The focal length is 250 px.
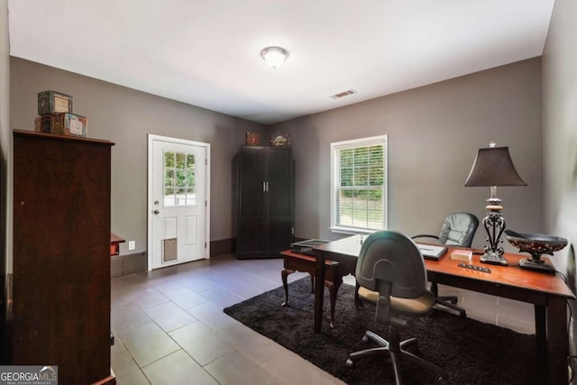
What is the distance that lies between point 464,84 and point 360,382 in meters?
3.55

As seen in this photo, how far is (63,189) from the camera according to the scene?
133 cm

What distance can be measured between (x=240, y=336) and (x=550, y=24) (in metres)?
3.82

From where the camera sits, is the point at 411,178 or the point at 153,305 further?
the point at 411,178

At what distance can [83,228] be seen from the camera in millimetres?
1389

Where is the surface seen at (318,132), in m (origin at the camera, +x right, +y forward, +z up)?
(0.57, 4.81, 1.14)

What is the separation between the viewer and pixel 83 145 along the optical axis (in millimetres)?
1388

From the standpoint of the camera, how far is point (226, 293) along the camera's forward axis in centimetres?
304

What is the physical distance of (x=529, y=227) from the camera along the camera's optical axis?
287 centimetres

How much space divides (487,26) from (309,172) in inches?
126

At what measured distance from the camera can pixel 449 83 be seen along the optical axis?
3.37 meters

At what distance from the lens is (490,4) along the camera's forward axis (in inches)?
80.7

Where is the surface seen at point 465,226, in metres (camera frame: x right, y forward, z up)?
(1.92, 2.76, -0.37)

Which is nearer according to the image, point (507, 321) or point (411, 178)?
point (507, 321)

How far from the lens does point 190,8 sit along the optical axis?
82.5 inches

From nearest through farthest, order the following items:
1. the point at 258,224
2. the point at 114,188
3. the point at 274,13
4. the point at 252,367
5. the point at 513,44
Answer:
the point at 252,367 → the point at 274,13 → the point at 513,44 → the point at 114,188 → the point at 258,224

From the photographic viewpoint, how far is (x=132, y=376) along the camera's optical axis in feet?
5.49

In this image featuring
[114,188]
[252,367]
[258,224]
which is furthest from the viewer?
[258,224]

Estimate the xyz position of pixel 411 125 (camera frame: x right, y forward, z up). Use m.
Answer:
(1.79, 3.71, 0.97)

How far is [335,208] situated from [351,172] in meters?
0.70

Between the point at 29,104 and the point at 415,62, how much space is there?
4.48 m

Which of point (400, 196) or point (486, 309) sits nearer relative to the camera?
point (486, 309)

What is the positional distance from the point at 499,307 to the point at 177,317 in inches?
130
